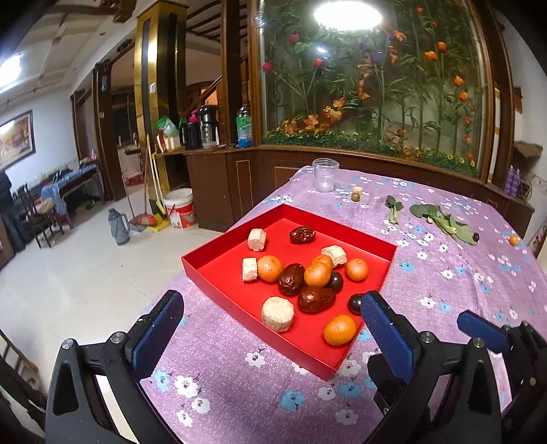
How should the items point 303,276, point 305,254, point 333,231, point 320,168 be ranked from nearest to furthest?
point 303,276
point 305,254
point 333,231
point 320,168

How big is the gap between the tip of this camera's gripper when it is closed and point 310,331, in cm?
12.4

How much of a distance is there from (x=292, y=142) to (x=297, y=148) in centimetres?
9.0

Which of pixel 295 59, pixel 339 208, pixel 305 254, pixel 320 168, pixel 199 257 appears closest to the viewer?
pixel 199 257

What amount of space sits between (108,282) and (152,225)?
861 millimetres

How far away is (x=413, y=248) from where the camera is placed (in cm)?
33.3

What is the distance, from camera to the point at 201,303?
0.832 feet

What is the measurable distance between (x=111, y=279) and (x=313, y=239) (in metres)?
1.706

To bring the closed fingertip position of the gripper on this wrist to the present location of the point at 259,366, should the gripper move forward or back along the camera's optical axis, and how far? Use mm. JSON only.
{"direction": "forward", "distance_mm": 50}

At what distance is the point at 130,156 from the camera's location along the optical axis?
3480 mm

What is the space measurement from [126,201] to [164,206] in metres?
1.467

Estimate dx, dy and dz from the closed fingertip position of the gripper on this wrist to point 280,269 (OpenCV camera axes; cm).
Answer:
(1.0, 1.7, 14.1)

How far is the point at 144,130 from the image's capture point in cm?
174.0

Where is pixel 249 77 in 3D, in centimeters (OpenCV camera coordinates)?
(-17.2, -113.8, 126.1)

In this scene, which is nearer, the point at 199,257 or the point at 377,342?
the point at 377,342

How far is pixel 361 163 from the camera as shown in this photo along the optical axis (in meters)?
1.287

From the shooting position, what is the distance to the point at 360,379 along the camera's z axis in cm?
15.8

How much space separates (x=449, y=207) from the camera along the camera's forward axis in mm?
508

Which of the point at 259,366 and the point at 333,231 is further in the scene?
the point at 333,231

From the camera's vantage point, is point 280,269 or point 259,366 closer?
point 259,366

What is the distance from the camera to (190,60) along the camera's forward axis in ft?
9.474

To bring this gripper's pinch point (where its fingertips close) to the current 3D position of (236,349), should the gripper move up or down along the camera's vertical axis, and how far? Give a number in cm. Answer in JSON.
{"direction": "down", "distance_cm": 9.4}

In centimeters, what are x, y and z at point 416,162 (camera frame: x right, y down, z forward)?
(98.7, -46.2, 113.9)

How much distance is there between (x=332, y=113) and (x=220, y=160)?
0.886 m

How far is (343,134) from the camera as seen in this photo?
1.324 m

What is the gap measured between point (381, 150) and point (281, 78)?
0.889 meters

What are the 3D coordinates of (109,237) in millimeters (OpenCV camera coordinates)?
(-1835, 83, 1842)
